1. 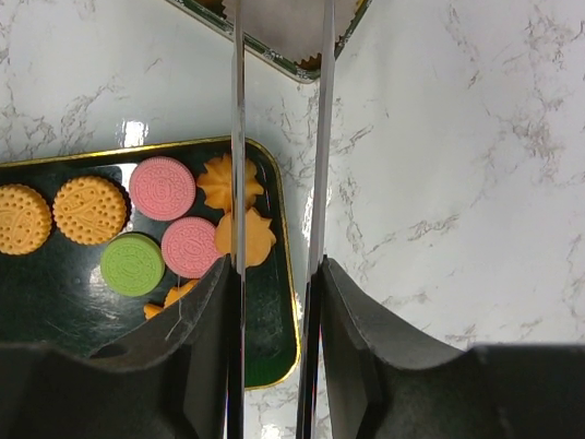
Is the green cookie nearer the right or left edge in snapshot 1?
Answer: left
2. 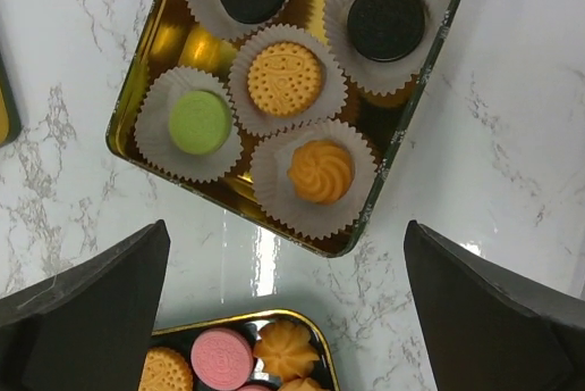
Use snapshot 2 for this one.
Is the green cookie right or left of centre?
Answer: left
